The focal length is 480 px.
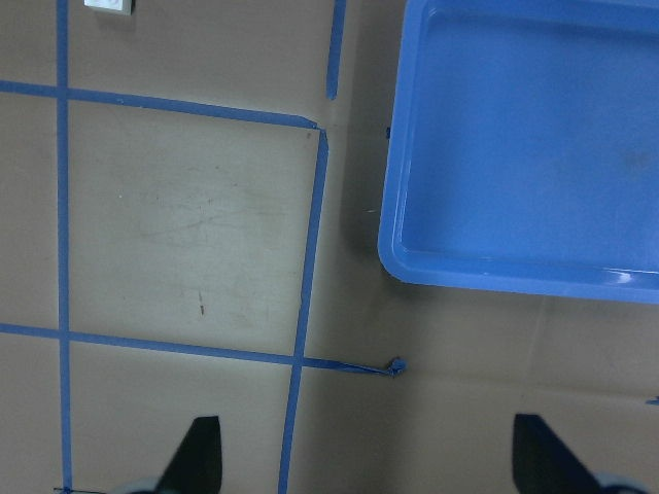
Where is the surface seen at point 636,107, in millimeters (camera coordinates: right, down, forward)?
(276, -126, 432)

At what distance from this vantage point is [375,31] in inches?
16.52

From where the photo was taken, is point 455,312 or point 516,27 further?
point 455,312

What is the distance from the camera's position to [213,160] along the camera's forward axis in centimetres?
44.6

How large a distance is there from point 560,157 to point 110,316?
1.527 feet

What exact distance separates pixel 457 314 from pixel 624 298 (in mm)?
151

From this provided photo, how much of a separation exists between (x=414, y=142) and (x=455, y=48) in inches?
3.44

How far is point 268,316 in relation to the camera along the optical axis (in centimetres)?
48.3

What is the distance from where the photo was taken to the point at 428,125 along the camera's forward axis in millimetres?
435

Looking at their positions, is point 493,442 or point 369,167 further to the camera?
point 493,442

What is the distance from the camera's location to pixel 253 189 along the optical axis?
0.453 meters

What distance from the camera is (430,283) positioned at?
0.442m

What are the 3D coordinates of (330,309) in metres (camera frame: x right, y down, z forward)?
(-0.004, 0.064, 0.481)

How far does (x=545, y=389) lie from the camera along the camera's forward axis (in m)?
0.503

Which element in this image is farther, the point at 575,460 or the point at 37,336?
the point at 37,336

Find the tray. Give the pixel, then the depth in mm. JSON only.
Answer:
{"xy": [525, 143], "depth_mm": 439}

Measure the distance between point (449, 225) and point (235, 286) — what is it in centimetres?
21.9

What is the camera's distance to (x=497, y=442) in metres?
0.518

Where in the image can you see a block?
(109, 5)
